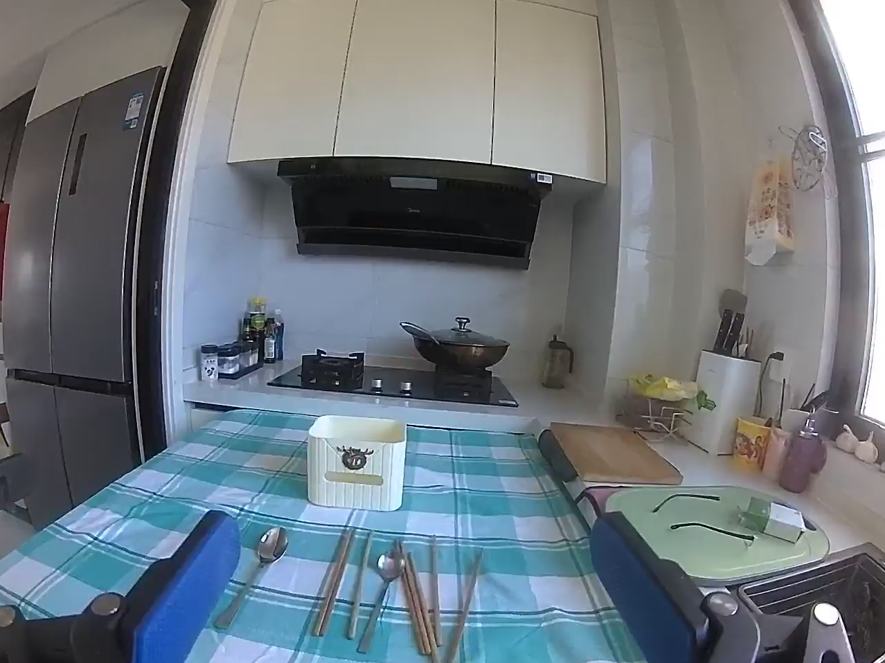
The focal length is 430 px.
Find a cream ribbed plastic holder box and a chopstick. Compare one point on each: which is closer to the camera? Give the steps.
Cream ribbed plastic holder box: at (356, 456), depth ≈ 67.6 cm
Chopstick: at (456, 637), depth ≈ 41.5 cm
Depths: 41.5 < 67.6
Answer: chopstick
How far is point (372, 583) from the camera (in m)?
0.51
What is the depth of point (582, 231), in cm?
142.6
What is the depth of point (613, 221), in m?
1.14
